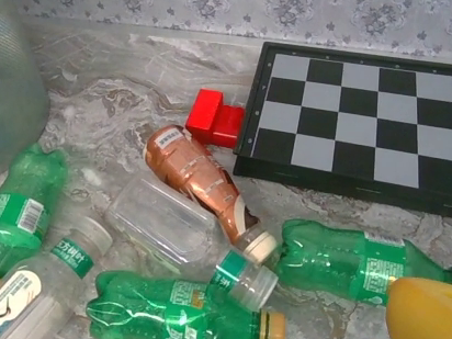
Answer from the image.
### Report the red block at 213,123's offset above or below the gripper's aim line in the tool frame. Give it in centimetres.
12.1 cm down

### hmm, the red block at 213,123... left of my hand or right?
right

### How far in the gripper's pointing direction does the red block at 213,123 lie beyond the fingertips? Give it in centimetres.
38.6 cm

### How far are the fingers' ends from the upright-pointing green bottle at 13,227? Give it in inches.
13.8 in

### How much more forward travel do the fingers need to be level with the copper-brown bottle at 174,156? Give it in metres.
0.312 m

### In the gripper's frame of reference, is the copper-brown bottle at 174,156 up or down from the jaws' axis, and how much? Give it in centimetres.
12.5 cm down

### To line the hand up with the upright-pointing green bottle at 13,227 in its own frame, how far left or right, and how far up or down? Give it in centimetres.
15.1 cm left; 17.5 cm down

